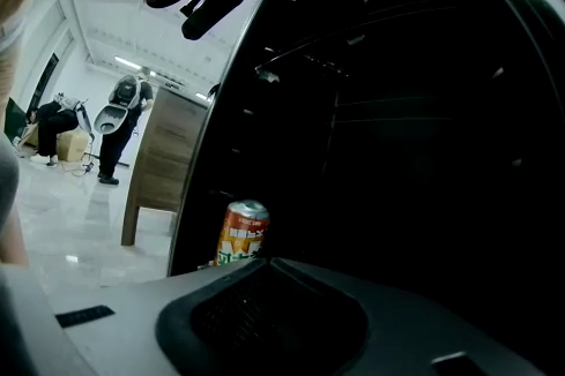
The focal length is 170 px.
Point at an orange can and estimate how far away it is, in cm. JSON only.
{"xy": [247, 219], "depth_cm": 20.9}
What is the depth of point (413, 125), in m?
0.273
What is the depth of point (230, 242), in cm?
20.8
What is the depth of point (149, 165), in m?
0.661
